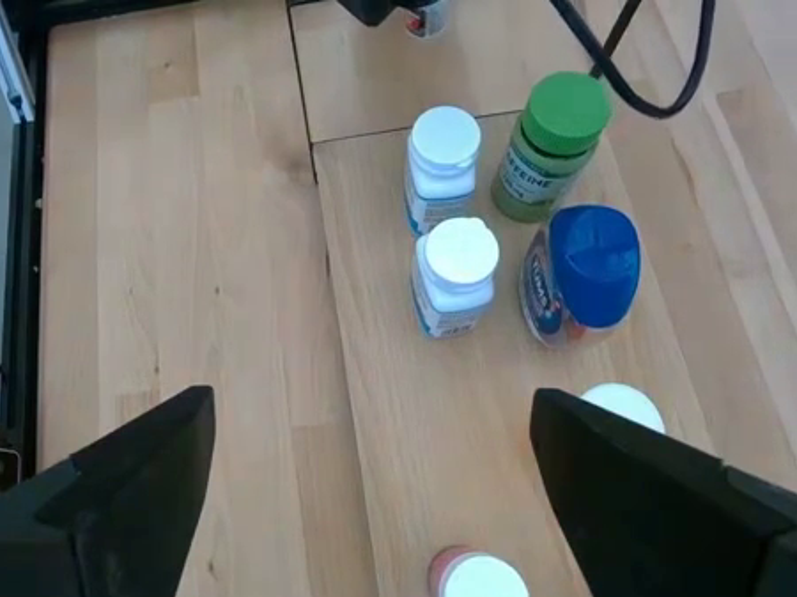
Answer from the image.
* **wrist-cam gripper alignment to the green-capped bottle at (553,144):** Right by 121 millimetres; up by 34 millimetres
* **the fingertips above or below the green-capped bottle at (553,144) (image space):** Below
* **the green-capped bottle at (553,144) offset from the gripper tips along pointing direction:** 237 millimetres
